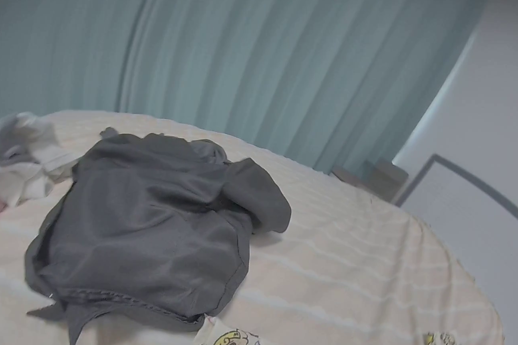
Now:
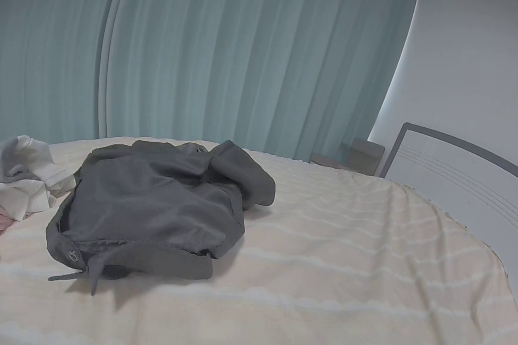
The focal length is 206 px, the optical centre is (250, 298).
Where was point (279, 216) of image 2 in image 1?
[289, 246]
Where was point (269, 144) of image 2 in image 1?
[292, 148]
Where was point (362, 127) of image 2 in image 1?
[389, 148]
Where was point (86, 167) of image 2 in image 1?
[86, 162]
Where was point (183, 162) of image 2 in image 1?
[190, 186]
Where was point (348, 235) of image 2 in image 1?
[357, 277]
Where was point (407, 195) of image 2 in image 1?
[423, 233]
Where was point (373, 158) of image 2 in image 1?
[394, 182]
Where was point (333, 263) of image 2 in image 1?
[336, 314]
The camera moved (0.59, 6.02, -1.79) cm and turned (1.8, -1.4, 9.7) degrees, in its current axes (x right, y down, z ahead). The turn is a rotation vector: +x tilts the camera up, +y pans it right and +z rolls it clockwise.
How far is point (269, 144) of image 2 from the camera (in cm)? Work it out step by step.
Same point in image 1: (292, 148)
Lens distortion: too large to triangulate
Estimated depth ≈ 113.0 cm
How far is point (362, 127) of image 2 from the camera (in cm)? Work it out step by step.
Same point in image 1: (389, 148)
Lens distortion: too large to triangulate
Estimated depth ≈ 108.3 cm
